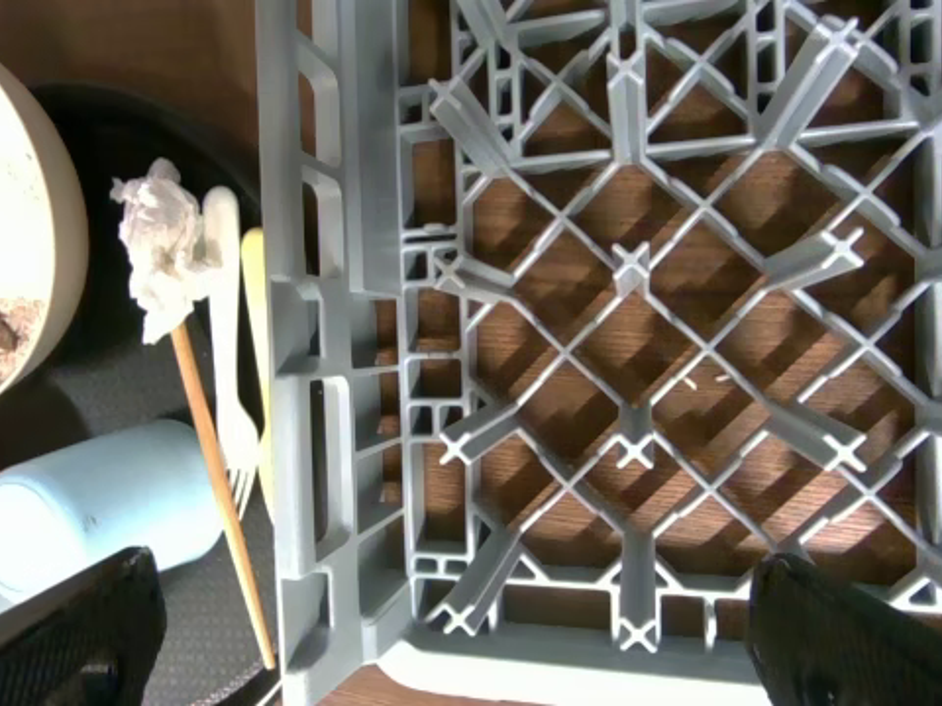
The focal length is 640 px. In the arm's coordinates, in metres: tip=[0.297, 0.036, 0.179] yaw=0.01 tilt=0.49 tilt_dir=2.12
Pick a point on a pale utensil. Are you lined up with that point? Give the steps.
Pale utensil: pixel (230, 395)
Going straight down, the gripper lands at: (569, 432)
Offset right in the image ≈ -0.159 m
Offset up in the image ≈ 0.011 m
Image right, in the arm's axes = (cos(yaw), sin(yaw)) = (cos(0.01), sin(0.01)) = (1.000, 0.010)
Image up, in the arm's axes = (-sin(yaw), cos(yaw)) = (-0.010, 1.000)
Move = offset right × image right + offset up × image up = -0.159 × (1.000, 0.010) + 0.011 × (-0.010, 1.000) = (-0.159, 0.009) m
New position = tip + move = (0.297, 0.036) + (-0.159, 0.009) = (0.138, 0.045) m
Length of the move = √((-0.159)² + 0.009²) = 0.159 m
Lined up (within 0.02 m)? 0.159 ≥ 0.02, so no
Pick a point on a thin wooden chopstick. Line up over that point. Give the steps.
Thin wooden chopstick: pixel (238, 559)
Going straight down, the gripper lands at: (569, 432)
Offset right in the image ≈ -0.156 m
Offset up in the image ≈ -0.067 m
Image right, in the arm's axes = (cos(yaw), sin(yaw)) = (cos(0.01), sin(0.01)) = (1.000, 0.010)
Image up, in the arm's axes = (-sin(yaw), cos(yaw)) = (-0.010, 1.000)
Move = offset right × image right + offset up × image up = -0.156 × (1.000, 0.010) + (-0.067) × (-0.010, 1.000) = (-0.155, -0.069) m
New position = tip + move = (0.297, 0.036) + (-0.155, -0.069) = (0.142, -0.033) m
Length of the move = √((-0.155)² + (-0.069)²) = 0.170 m
Lined up before moving (within 0.02 m)? 0.170 ≥ 0.02, so no
